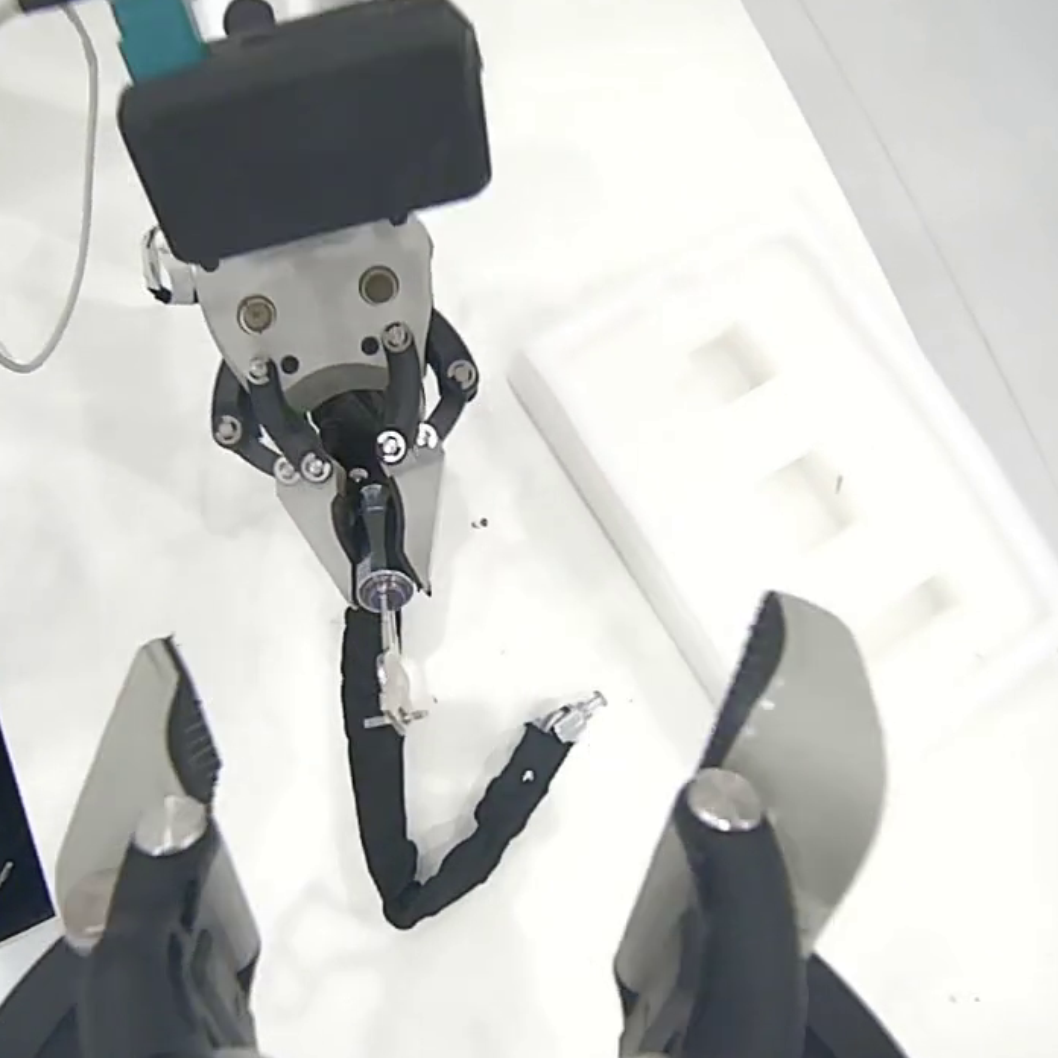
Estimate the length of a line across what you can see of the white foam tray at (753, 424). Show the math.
Actual size ≈ 32.4 cm
Edges: (651, 266), (951, 731)
Size in pixels = √((951 - 651)² + (731 - 266)²) = 553 px
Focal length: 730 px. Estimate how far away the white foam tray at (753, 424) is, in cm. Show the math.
Distance = focal length · actual size / size in pixels = 730 · 32.4 / 553 = 42.8 cm
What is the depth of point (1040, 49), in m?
1.262
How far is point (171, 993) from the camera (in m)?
0.069
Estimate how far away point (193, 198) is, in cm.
13.8
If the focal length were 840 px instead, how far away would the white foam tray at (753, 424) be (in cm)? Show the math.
Distance = focal length · actual size / size in pixels = 840 · 32.4 / 553 = 49.2 cm
